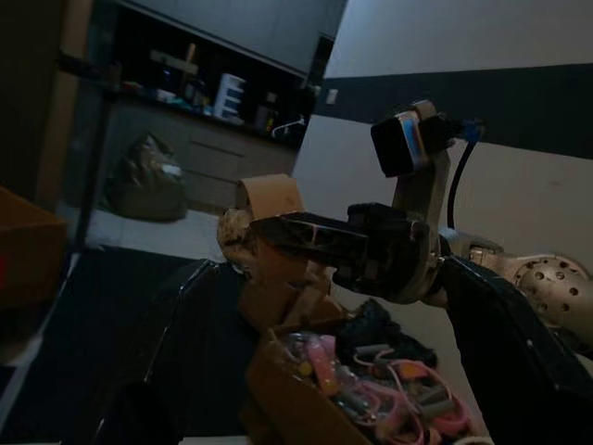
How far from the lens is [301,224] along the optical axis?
9.60 inches

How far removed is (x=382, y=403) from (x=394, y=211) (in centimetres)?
77.5

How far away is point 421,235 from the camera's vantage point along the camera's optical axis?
24.5cm

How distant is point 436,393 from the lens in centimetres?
94.5

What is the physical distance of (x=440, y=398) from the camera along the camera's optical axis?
3.102 feet

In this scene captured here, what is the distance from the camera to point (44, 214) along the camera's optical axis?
85.8cm

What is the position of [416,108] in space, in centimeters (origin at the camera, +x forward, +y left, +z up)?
(25.3, -7.8, 7.5)

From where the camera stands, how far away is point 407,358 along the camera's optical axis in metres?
1.026

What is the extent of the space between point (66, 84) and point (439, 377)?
1.224 m

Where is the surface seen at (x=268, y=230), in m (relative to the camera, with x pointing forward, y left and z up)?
(0.248, 0.021, -0.007)

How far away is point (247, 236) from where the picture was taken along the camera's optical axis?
0.258m

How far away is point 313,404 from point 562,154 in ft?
2.857

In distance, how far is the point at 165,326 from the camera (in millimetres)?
75

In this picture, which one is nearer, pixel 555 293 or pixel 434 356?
pixel 555 293

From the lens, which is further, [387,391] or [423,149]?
[387,391]

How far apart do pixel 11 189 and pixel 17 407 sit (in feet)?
1.734

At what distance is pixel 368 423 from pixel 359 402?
48mm

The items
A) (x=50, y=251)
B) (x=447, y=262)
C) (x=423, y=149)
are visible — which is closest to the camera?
(x=447, y=262)

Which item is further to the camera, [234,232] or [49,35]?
[49,35]

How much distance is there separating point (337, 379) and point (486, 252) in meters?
0.704

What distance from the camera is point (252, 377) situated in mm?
964

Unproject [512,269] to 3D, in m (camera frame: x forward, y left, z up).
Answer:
(0.293, -0.166, -0.039)

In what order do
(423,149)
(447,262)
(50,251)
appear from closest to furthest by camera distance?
(447,262)
(423,149)
(50,251)
